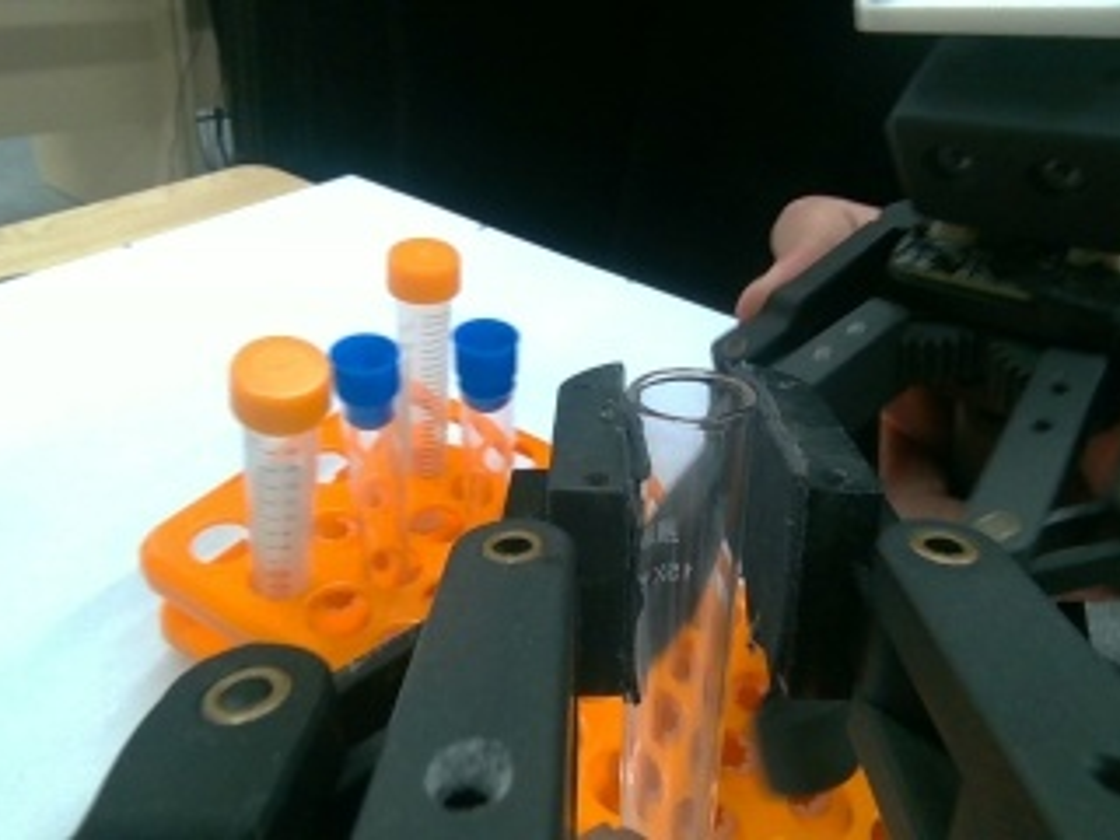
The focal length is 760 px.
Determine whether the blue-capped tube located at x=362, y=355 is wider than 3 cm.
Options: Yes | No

No

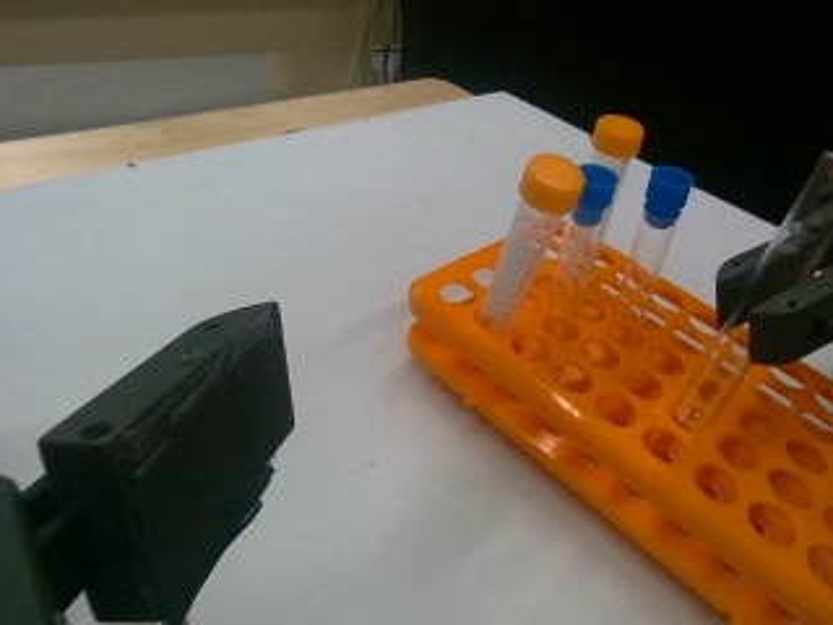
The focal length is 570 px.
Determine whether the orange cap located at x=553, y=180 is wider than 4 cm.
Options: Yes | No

No

